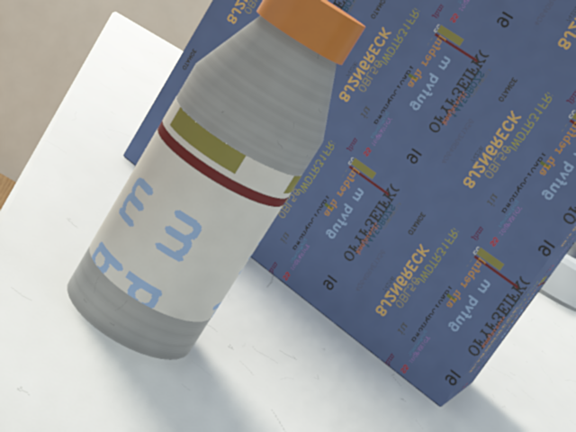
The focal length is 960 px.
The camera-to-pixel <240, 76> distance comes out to 27.1 centimetres.
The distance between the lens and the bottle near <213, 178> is 27.4 centimetres.
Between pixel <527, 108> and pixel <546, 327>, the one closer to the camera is pixel <527, 108>.
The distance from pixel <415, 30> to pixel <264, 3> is 13.7 centimetres.
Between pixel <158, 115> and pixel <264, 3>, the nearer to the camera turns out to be pixel <264, 3>.
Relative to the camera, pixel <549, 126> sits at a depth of 38.0 centimetres.
